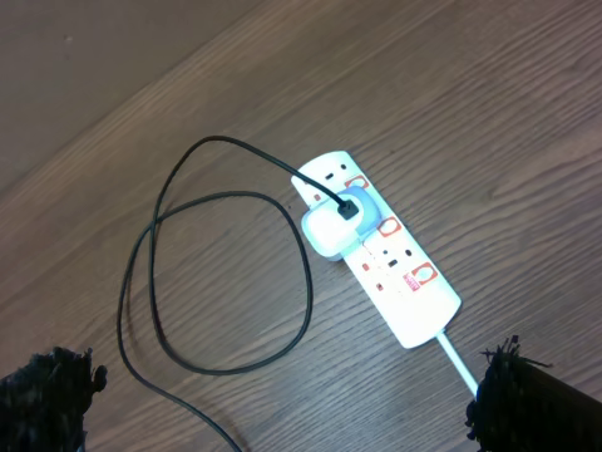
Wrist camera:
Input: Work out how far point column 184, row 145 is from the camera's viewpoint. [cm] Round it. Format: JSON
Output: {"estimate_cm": 51}
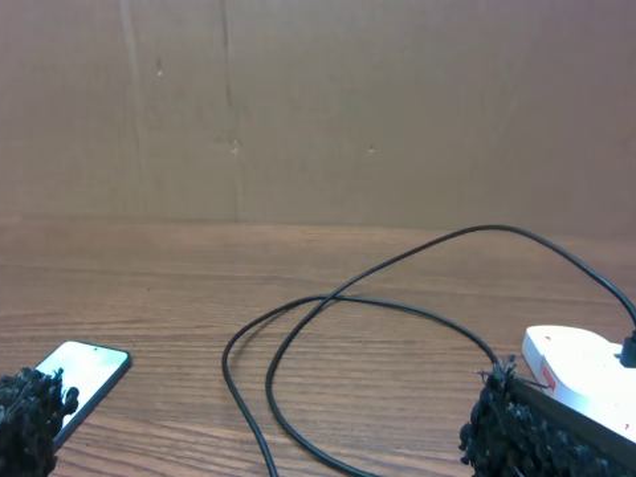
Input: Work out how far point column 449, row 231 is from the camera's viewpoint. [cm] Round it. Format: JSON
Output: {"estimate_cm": 62}
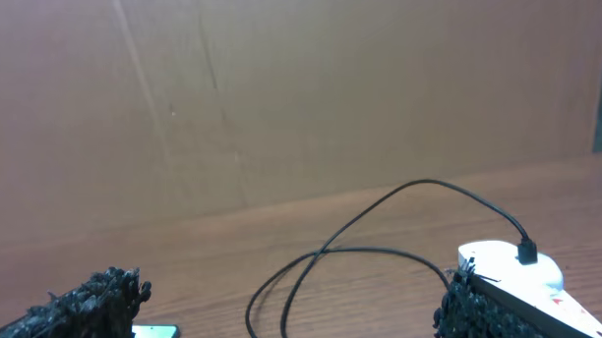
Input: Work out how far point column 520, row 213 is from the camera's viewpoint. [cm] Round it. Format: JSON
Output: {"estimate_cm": 46}
